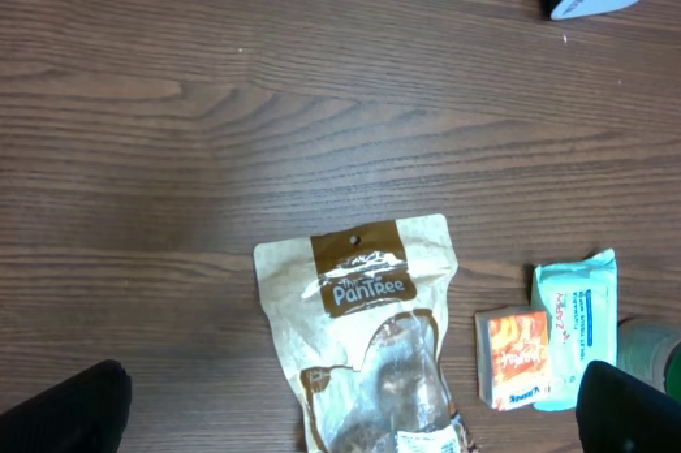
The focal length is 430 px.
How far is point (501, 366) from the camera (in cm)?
33.2
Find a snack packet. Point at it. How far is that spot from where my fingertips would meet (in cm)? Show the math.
Where the fingertips would meet: pixel (342, 384), depth ~ 9.5 cm
Snack packet: pixel (354, 281), depth ~ 31.0 cm
Forward = object depth - fingertip depth = 31.0 - 9.5 = 21.5 cm
Right of the fingertips ~ 0.7 cm
Down from the fingertips ~ 0.0 cm
Total distance = sqrt(forward**2 + right**2 + down**2) = sqrt(21.5**2 + 0.7**2 + 0.0**2) = 21.5 cm
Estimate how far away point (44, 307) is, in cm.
29.1
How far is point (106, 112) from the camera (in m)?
0.293
